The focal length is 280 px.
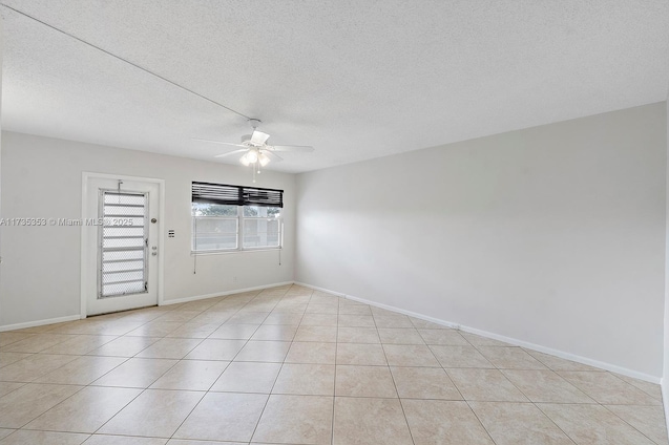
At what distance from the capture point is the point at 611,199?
269cm

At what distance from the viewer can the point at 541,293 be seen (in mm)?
3070

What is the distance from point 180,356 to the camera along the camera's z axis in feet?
9.45

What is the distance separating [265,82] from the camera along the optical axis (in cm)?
220

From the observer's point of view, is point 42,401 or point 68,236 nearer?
point 42,401

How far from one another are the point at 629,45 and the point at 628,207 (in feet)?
5.21

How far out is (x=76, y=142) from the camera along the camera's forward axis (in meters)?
3.83

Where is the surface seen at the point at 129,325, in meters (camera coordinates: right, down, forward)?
(-2.72, 1.38, 3.66)

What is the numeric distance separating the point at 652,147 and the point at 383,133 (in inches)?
98.5

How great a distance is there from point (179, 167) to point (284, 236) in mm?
2408

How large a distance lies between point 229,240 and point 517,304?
475 centimetres

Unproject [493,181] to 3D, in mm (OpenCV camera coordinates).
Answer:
(1973, -515, 3429)

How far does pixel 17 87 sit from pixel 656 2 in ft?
14.7

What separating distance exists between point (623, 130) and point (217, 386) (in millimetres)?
4438

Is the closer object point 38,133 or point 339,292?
point 38,133

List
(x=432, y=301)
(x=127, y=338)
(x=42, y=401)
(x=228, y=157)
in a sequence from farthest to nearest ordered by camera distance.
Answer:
1. (x=228, y=157)
2. (x=432, y=301)
3. (x=127, y=338)
4. (x=42, y=401)

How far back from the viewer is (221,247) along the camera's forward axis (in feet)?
17.3

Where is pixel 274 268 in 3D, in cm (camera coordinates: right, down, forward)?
(-129, 99, 593)

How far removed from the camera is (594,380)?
8.32 feet

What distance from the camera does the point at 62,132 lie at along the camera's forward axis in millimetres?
3479

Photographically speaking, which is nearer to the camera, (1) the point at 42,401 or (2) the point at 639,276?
(1) the point at 42,401

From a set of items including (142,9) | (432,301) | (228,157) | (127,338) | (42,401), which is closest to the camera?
(142,9)

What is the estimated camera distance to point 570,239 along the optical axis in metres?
2.91
